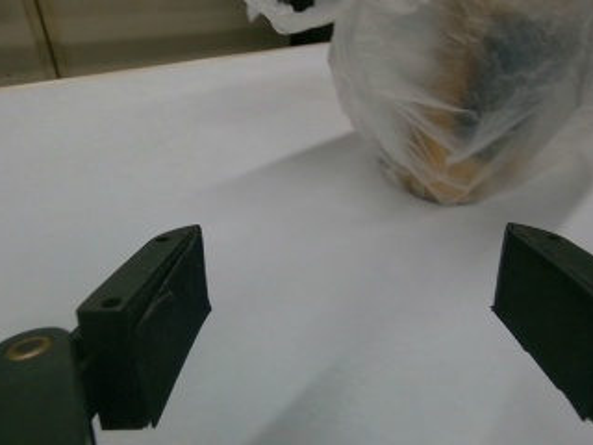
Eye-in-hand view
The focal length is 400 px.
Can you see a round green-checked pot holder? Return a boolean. False
Depth reading at the bag at (475, 91)? 8.2 inches
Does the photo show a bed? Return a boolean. False
